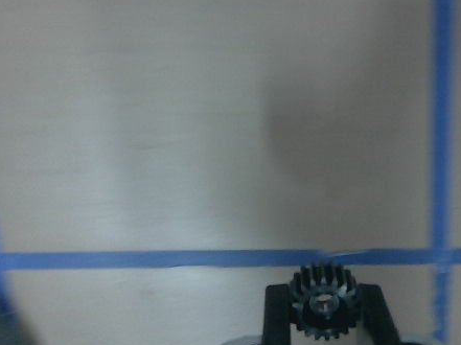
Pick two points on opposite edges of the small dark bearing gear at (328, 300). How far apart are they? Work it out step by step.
True span ≈ 2.0 cm
Edges: (292, 304), (358, 298)
Apparent span = √((358 - 292)² + (304 - 298)²) = 66 px
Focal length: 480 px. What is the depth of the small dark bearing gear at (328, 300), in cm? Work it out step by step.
Distance from the camera = focal length × true span / apparent span = 480 × 2.0 / 66 = 14.5 cm
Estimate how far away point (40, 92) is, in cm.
24.7
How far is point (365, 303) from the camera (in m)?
0.143
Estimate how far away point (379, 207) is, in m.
0.261
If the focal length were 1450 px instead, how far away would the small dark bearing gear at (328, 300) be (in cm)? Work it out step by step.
Distance from the camera = focal length × true span / apparent span = 1450 × 2.0 / 66 = 43.9 cm
